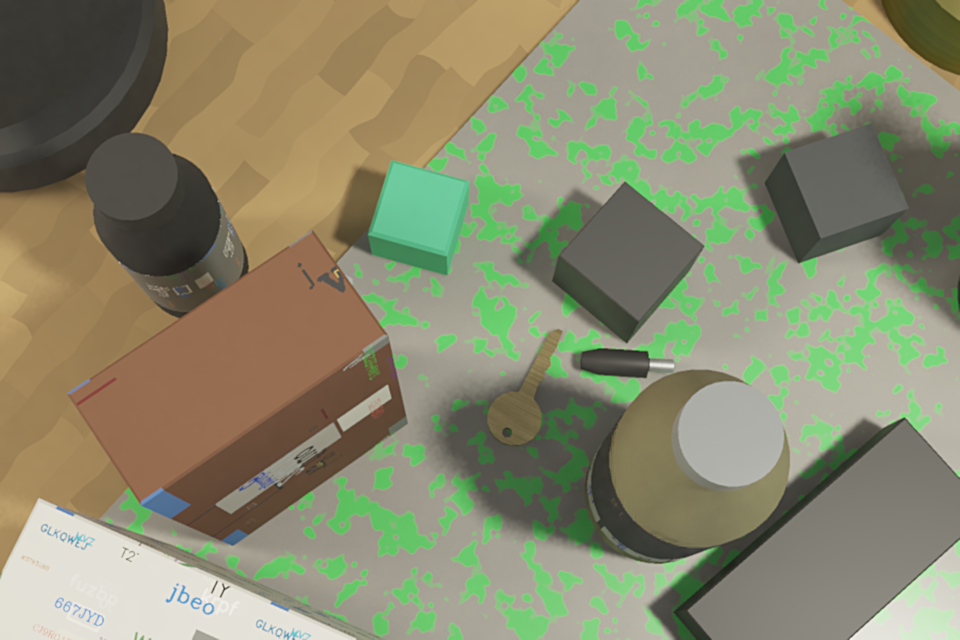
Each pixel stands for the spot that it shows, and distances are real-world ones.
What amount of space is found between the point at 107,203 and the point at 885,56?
1.085 ft

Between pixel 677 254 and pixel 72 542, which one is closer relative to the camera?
pixel 72 542

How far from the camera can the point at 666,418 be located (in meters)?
0.42

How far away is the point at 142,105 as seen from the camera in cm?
57.4

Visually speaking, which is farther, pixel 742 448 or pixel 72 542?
pixel 742 448

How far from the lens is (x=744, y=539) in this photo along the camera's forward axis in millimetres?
546

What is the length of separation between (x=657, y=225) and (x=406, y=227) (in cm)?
9.6

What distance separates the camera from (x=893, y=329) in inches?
22.27

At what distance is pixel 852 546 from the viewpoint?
51.8cm

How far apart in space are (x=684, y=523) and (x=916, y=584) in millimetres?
160

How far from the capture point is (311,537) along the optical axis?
0.54 metres

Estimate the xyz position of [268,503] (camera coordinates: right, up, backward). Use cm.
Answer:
(-7.7, -6.6, -50.9)

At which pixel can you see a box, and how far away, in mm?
(249,396), 390 mm

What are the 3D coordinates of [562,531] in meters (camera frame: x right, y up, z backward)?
(0.032, -0.082, -0.545)

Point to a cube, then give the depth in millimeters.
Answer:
(835, 193), 540 millimeters

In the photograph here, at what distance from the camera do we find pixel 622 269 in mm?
529

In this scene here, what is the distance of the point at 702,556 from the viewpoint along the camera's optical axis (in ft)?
1.78

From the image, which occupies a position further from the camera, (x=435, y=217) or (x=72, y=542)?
(x=435, y=217)

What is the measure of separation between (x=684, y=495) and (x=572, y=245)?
0.14 m
